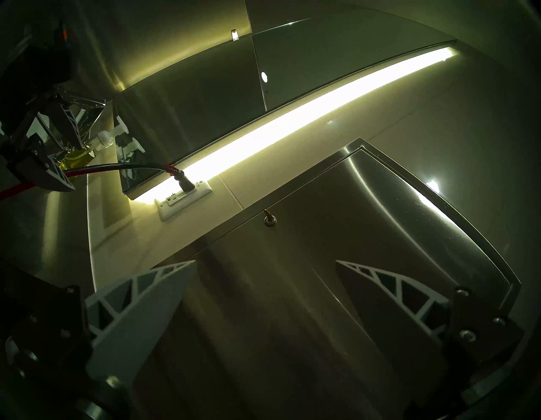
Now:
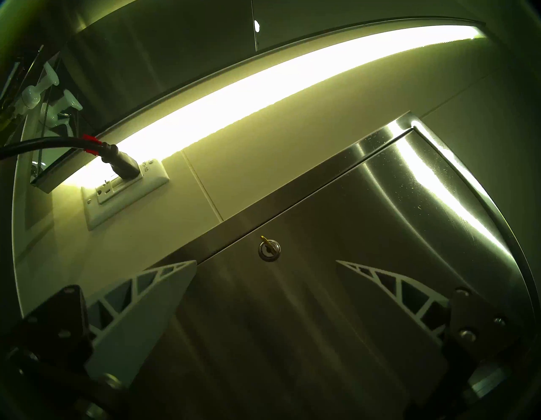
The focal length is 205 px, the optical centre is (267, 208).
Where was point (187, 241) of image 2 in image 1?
[224, 222]
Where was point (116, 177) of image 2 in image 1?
[180, 190]
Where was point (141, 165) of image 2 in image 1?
[195, 183]
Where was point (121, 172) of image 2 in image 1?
[184, 187]
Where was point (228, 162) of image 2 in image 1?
[246, 179]
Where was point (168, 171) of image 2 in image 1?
[211, 185]
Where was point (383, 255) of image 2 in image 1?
[337, 220]
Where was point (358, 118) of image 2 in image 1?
[325, 147]
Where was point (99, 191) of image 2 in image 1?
[168, 199]
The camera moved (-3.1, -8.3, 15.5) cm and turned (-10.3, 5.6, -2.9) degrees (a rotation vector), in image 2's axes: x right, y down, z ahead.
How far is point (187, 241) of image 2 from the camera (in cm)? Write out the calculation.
Same point in image 1: (224, 222)
Lens distortion: small
Without the rotation = (224, 222) rotated by (10.3, -5.6, 2.9) degrees = (203, 182)
Disparity in y = 182 - 241 = -59 px
Pixels from centre = 182 - 208 = -26 px
Depth = (focal length * move down - pixels from centre * move ahead) / disparity = (205 * (-8.3) - (-26) * 15.5) / (-59) = (-1701.5 - (-403)) / (-59) = -1298.5 / (-59) = 22.0 cm
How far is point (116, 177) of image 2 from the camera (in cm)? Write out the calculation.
Same point in image 1: (180, 190)
Lens distortion: too large to triangulate
Depth ~ 24.5 cm
